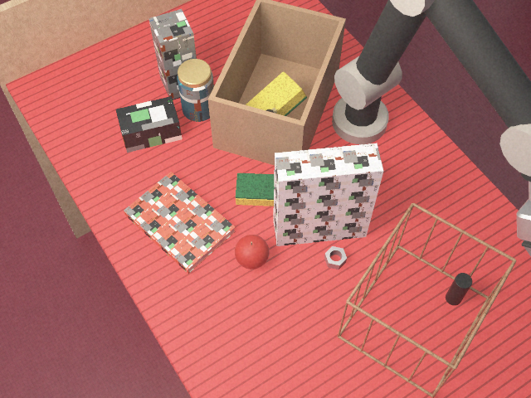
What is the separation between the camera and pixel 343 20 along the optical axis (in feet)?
5.028

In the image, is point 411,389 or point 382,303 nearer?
point 411,389

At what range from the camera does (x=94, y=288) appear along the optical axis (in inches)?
87.96

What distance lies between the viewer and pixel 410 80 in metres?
2.659

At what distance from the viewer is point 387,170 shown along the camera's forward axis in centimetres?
154.1

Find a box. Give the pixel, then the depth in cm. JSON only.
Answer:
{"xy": [172, 46], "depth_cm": 149.3}

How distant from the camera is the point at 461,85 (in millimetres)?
2645

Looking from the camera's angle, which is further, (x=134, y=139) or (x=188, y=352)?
(x=134, y=139)

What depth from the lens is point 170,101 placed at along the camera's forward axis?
1552mm

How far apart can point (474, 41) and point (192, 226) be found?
0.648 m

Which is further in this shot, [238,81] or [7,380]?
[7,380]

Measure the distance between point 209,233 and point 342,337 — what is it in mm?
334

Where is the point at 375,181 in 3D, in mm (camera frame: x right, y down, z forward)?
(195, -32, 1270)

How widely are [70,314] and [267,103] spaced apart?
1048mm

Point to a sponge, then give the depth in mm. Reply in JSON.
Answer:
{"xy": [255, 189], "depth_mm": 1478}

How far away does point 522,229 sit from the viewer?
1254mm

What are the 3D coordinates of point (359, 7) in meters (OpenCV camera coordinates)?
(0.374, -0.760, 2.845)

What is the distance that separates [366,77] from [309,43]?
0.844 feet

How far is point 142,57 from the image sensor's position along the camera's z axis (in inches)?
66.99
